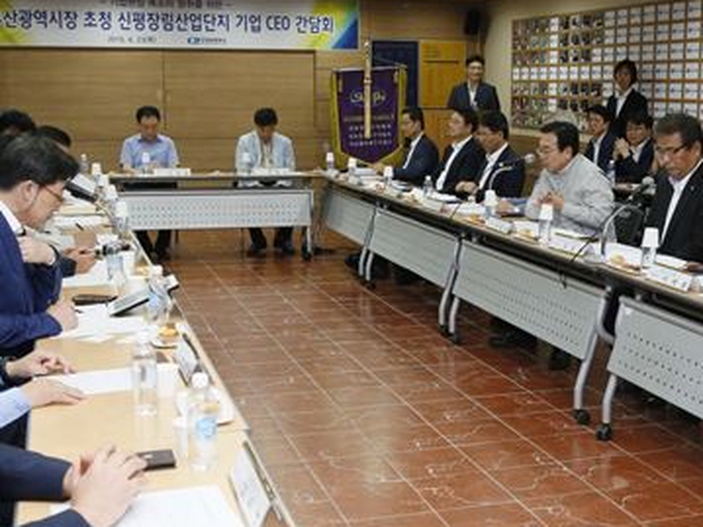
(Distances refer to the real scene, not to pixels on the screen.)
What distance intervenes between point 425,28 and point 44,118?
189 inches

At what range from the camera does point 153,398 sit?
2618 mm

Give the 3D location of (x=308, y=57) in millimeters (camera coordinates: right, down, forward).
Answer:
(-529, -2554, 12631)

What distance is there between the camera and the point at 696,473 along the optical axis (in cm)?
395

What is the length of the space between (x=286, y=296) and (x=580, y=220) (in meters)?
2.57

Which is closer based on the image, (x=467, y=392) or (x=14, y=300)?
(x=14, y=300)

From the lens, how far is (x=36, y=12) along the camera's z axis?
1194cm

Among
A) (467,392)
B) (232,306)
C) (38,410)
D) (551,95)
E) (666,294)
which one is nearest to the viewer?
(38,410)

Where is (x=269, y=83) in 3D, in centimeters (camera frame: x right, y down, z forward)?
(-101, -223, 1259)

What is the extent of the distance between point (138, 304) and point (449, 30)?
9887 millimetres

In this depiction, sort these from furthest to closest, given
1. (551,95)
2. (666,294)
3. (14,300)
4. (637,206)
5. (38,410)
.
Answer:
(551,95) > (637,206) > (666,294) > (14,300) > (38,410)

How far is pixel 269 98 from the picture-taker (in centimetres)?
1261

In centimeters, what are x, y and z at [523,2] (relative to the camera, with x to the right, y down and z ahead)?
(203, -306, 1183)

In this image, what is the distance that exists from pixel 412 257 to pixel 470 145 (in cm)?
117

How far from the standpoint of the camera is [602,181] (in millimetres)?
5739

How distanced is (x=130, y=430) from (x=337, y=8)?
1071 cm

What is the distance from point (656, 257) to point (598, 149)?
429 centimetres

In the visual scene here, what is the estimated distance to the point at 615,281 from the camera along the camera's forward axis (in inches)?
179

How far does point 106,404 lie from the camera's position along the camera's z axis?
2.59 metres

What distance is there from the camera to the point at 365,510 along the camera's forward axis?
12.0 feet

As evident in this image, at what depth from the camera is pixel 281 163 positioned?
386 inches

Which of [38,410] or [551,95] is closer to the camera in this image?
[38,410]
